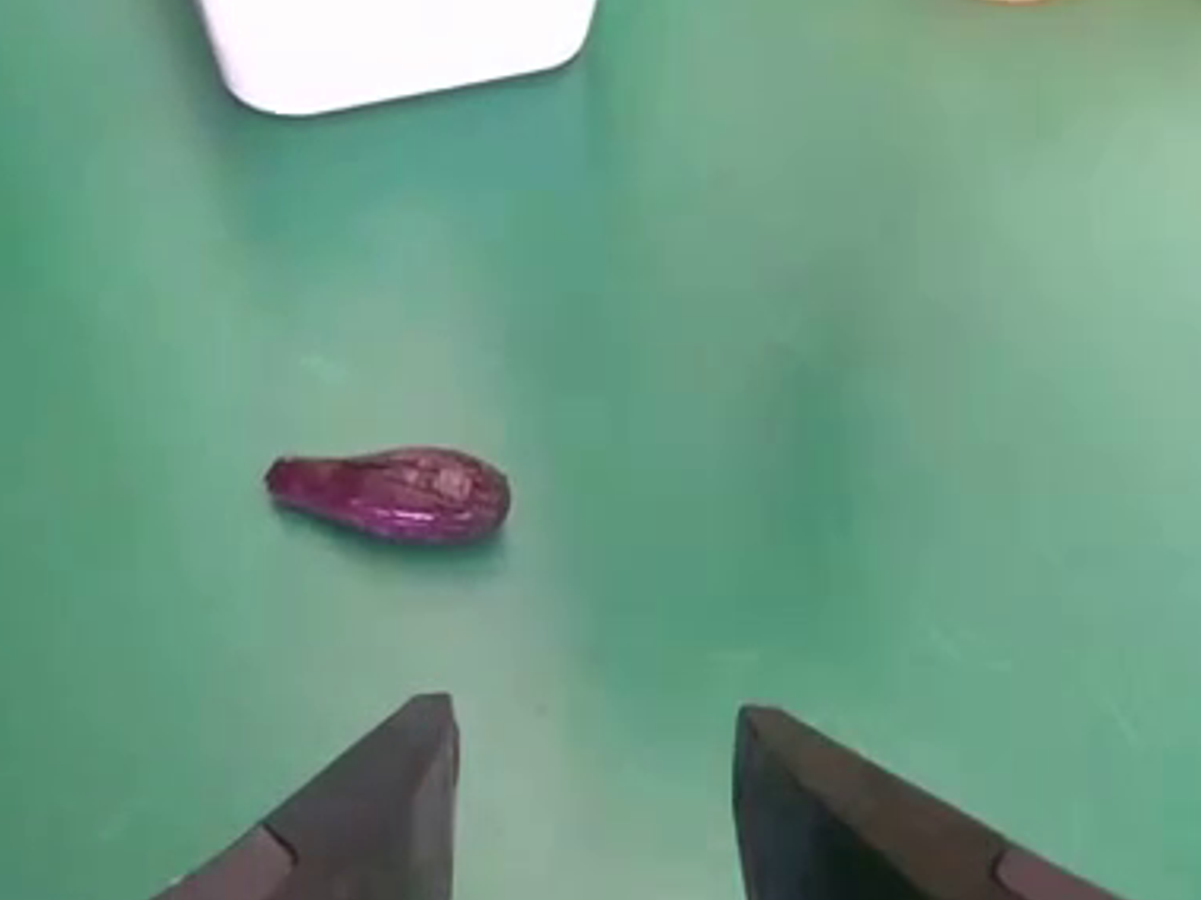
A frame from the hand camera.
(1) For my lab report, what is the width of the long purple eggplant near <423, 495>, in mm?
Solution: 21 mm.
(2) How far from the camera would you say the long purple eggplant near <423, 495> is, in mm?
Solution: 249 mm.
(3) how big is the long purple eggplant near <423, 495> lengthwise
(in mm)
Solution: 59 mm.
